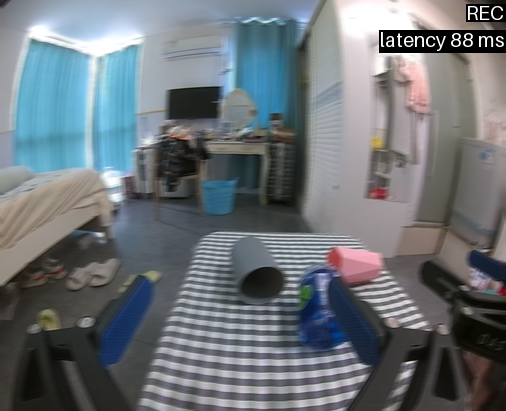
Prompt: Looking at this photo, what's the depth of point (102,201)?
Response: 49.9 inches.

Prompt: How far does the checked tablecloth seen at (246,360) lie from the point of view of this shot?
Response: 7.8 inches.

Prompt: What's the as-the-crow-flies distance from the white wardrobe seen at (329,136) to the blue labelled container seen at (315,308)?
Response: 57.6 inches.

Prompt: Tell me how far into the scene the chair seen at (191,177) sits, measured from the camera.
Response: 74.8 inches.

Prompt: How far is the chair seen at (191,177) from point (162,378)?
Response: 73.3 inches.

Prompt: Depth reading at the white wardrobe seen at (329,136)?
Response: 56.8 inches.

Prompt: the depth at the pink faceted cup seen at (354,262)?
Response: 12.6 inches.

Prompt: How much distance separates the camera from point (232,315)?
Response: 10.6 inches.

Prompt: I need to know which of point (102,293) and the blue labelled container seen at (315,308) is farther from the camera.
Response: Point (102,293).

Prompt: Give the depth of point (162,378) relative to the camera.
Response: 6.2 inches.

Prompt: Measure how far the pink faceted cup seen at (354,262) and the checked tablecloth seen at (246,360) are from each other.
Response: 9.1 inches.

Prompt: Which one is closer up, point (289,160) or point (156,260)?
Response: Point (156,260).

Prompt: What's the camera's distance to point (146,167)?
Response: 94.9 inches.

